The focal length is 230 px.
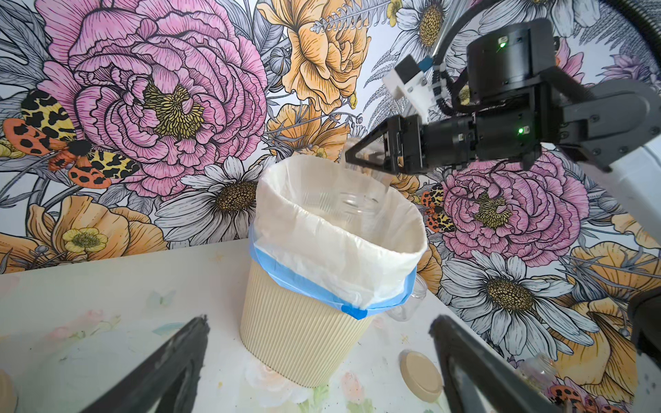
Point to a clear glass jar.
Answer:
[358,202]

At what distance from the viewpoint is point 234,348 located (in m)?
0.40

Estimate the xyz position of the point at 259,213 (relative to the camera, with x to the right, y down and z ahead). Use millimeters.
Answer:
(-87, 18, 315)

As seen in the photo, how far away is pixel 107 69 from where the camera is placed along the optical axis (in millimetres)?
339

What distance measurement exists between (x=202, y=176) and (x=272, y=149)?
17.2 cm

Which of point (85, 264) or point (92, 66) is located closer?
point (92, 66)

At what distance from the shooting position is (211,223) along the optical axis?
577 mm

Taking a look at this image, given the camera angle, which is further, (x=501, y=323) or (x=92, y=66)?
(x=501, y=323)

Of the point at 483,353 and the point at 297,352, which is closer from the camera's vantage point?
the point at 483,353

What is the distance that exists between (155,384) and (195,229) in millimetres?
557

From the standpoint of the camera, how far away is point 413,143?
28.7 centimetres

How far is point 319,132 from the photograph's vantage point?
653 mm

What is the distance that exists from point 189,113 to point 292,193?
9.53 inches

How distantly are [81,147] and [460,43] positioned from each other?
971 millimetres

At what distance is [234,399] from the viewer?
1.129 feet

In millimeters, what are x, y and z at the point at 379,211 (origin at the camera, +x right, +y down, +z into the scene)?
(114, 22, 472)

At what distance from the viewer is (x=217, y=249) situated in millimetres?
582

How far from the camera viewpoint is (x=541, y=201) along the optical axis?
610 mm
